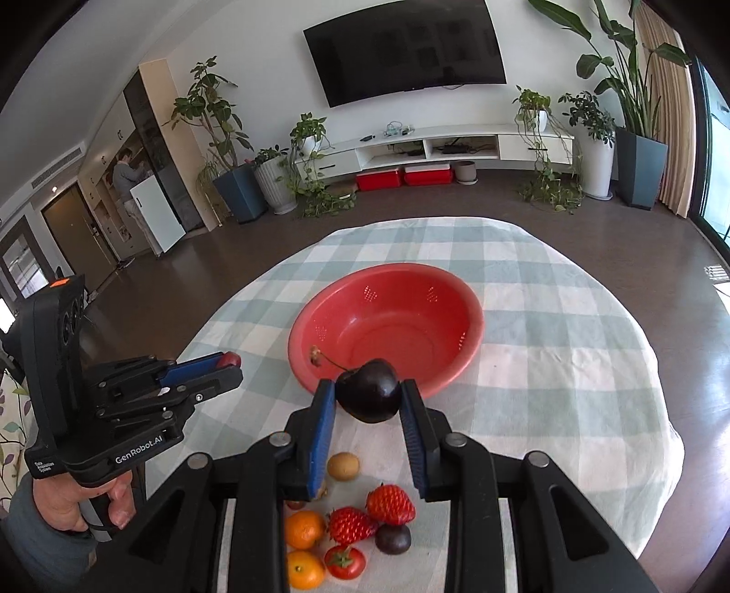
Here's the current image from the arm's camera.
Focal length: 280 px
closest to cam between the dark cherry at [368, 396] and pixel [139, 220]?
the dark cherry at [368, 396]
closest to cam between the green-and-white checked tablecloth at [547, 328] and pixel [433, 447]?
pixel [433, 447]
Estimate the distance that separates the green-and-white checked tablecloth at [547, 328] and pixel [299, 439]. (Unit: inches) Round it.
12 inches
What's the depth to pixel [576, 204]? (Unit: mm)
1276 millimetres
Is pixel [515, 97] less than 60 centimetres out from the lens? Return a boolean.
false
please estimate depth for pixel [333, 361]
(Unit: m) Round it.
0.31 metres
